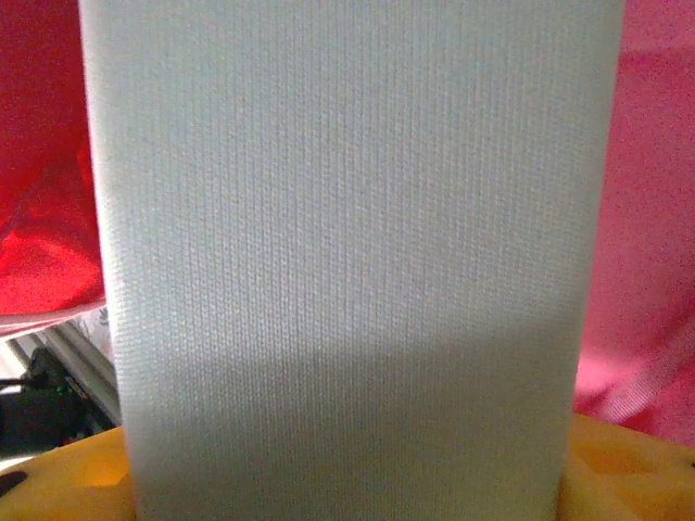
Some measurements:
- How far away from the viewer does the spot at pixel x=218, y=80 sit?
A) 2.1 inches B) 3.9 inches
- A) 2.1 inches
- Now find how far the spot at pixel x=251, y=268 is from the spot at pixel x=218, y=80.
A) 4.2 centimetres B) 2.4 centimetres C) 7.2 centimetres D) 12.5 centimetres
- B) 2.4 centimetres
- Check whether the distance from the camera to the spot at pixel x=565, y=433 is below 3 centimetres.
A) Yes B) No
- B) No
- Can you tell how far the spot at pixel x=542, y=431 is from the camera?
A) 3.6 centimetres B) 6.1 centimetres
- B) 6.1 centimetres
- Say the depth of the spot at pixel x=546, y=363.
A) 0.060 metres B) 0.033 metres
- A) 0.060 metres
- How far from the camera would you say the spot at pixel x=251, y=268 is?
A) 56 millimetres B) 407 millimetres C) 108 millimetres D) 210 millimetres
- A) 56 millimetres
